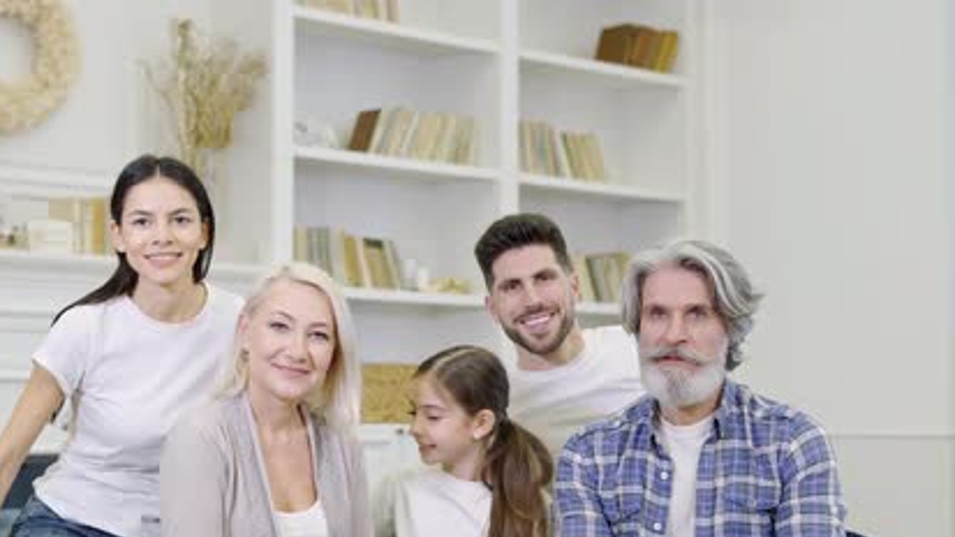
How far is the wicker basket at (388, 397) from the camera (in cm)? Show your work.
Edges: (388, 362), (388, 423)
True size ~ 19.4 cm
Size in pixels = 423 - 362 = 61 px
Focal length ~ 1820 px
Depth = focal length * true size / size in pixels = 1820 * 19.4 / 61 = 578.8 cm
